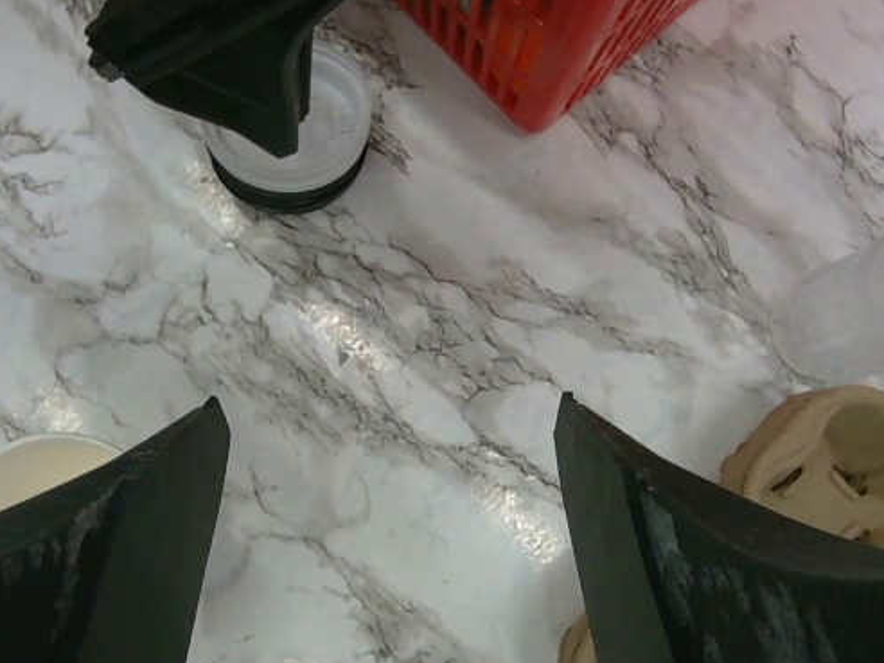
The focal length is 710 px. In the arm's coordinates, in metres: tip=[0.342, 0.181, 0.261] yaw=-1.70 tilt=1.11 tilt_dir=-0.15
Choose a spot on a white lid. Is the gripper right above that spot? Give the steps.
White lid: pixel (335, 128)
Going straight down, the gripper lands at: (395, 473)
Offset right in the picture ≈ -0.032 m
Offset up in the picture ≈ 0.183 m
Picture right, in the arm's axes = (cos(yaw), sin(yaw)) = (cos(-1.70), sin(-1.70)) = (-0.129, -0.992)
Picture up, in the arm's axes = (-sin(yaw), cos(yaw)) = (0.992, -0.129)
Move = offset right * picture right + offset up * picture up = -0.032 * (-0.129, -0.992) + 0.183 * (0.992, -0.129) = (0.186, 0.008) m
New position = tip + move = (0.342, 0.181) + (0.186, 0.008) = (0.528, 0.189) m
Length of the move = sqrt(0.186^2 + 0.008^2) = 0.186 m
Lined up (within 0.02 m)? 0.186 >= 0.02, so no
